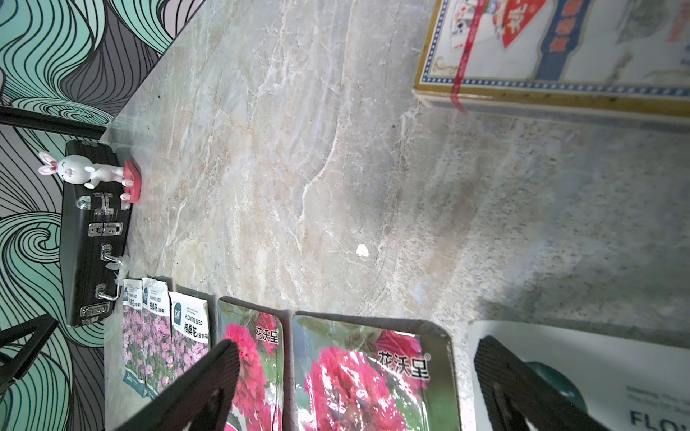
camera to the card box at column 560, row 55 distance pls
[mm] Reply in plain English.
The card box at column 560, row 55 sits about 82 millimetres away.
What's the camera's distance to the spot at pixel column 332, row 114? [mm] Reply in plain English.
That's 159 millimetres.
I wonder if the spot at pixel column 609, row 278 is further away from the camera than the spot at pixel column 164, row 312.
nope
